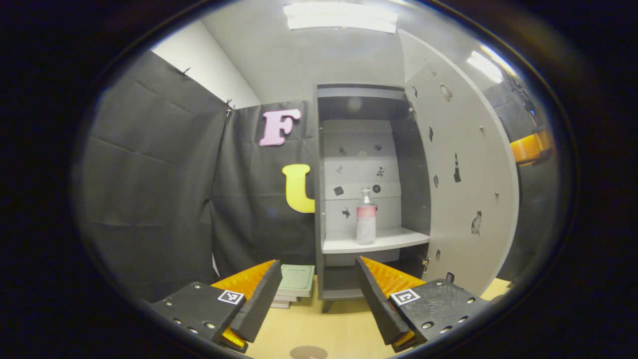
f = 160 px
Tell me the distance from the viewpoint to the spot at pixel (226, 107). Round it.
About 45 in.

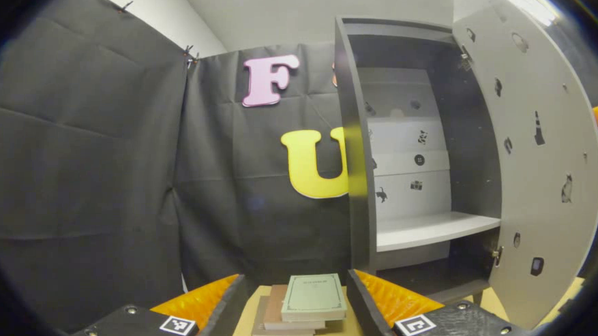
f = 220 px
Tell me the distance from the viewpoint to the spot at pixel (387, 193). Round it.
About 28 in.

